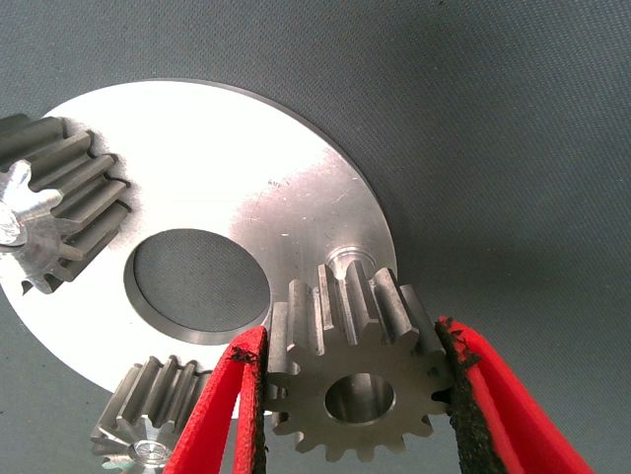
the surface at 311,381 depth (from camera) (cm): 8
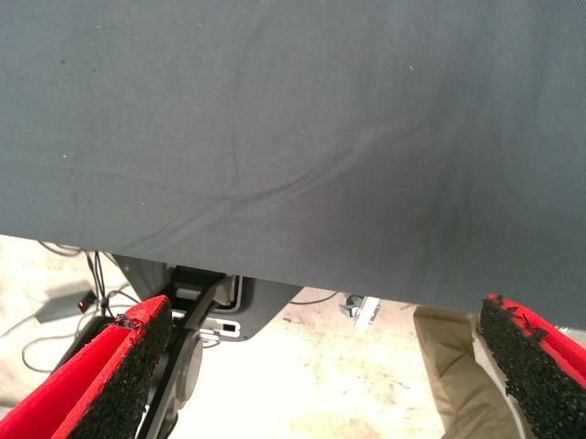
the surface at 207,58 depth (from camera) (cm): 21
